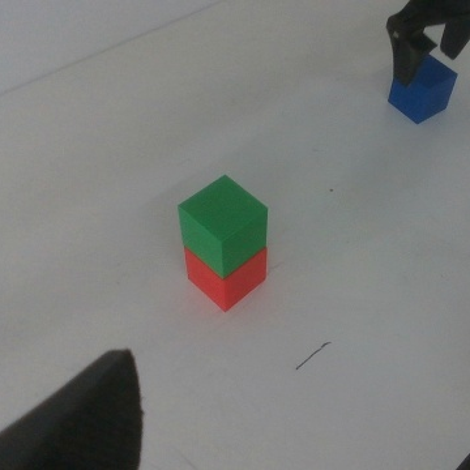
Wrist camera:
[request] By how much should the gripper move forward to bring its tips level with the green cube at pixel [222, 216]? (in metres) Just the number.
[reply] 0.33
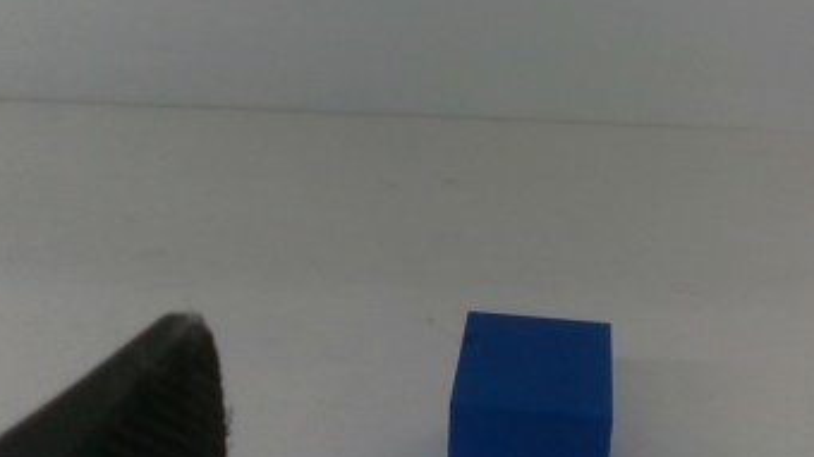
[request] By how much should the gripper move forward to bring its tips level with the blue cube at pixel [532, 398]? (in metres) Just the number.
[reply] 0.18
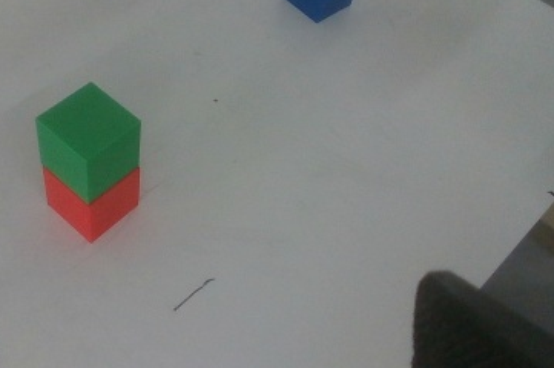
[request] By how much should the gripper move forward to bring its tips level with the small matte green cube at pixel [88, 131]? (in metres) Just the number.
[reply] 0.33
